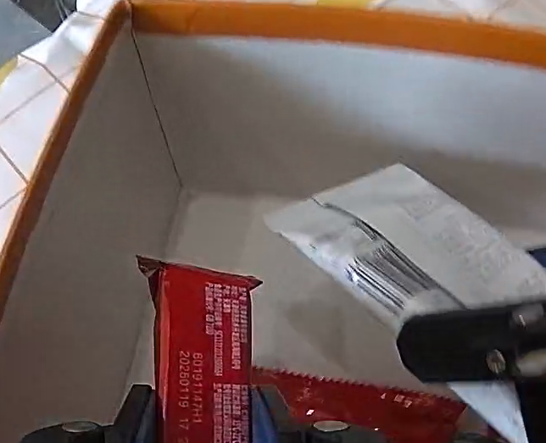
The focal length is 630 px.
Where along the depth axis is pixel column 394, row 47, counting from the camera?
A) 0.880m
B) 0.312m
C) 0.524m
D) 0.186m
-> D) 0.186m
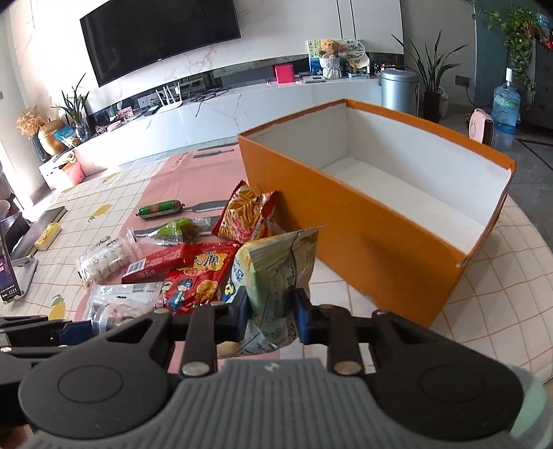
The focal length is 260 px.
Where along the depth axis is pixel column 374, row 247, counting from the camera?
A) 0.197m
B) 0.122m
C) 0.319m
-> A) 0.197m
